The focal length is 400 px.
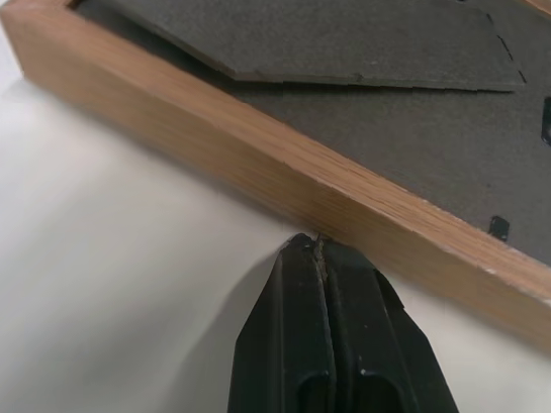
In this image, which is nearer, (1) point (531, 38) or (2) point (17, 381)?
(2) point (17, 381)

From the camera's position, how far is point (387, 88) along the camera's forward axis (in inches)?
4.25

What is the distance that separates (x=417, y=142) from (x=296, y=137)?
35 mm

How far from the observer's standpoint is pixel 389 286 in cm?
7.6

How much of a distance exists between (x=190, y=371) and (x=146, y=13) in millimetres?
79

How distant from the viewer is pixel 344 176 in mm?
87

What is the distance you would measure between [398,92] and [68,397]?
0.359ft

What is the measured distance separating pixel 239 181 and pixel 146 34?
38mm

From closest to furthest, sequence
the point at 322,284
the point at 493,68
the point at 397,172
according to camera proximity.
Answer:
the point at 322,284
the point at 397,172
the point at 493,68

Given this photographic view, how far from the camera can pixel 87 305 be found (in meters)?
0.09

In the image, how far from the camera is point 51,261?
0.312ft

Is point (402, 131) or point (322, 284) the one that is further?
point (402, 131)

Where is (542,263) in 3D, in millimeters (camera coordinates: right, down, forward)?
(65, 14, 95)

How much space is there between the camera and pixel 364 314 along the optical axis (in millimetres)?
64

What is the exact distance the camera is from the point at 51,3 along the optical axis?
0.09 m

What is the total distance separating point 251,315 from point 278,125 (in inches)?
1.65

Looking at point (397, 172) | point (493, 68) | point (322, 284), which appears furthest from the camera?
point (493, 68)

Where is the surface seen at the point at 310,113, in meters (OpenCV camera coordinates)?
(0.008, -0.022, 0.094)

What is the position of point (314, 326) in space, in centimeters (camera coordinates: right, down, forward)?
(0.6, 1.9, 6.2)

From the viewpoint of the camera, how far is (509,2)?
6.10 inches

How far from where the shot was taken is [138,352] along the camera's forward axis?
90 millimetres

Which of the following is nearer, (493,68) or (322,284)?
(322,284)
